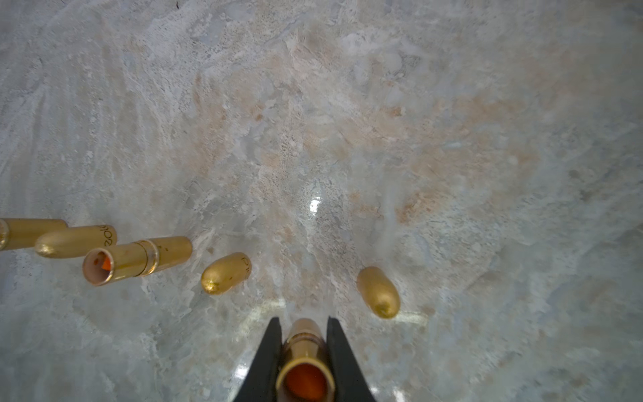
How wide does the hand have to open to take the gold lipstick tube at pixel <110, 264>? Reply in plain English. The breadth of the gold lipstick tube at pixel <110, 264> is about 1.7 cm.
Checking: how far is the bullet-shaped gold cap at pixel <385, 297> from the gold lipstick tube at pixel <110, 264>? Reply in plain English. Going straight from the bullet-shaped gold cap at pixel <385, 297> to the gold lipstick tube at pixel <110, 264> covers 13.3 cm.
